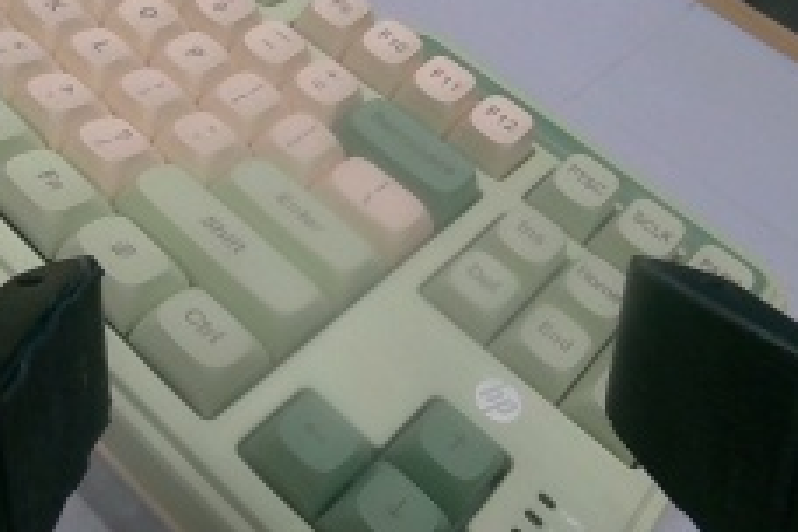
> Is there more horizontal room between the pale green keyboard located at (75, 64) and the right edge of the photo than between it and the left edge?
yes
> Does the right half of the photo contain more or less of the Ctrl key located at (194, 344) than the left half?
less
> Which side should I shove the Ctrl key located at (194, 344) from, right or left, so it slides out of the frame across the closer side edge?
right
